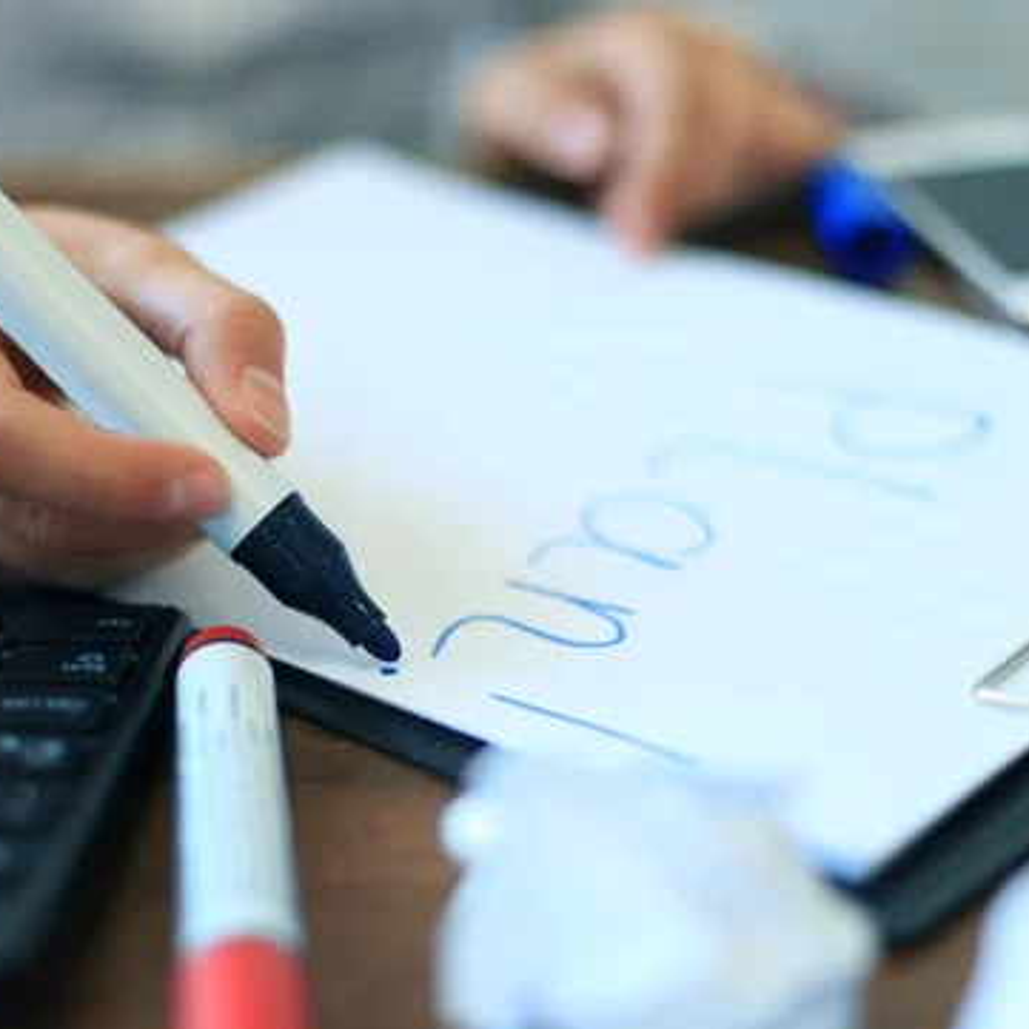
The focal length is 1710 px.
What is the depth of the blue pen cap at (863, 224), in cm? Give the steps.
Edge pixels: (808, 180), (898, 280)
True span ≈ 4.2 cm
Apparent span = √((898 - 808)² + (280 - 180)²) = 135 px
Depth = focal length × true span / apparent span = 1710 × 4.2 / 135 = 53.2 cm
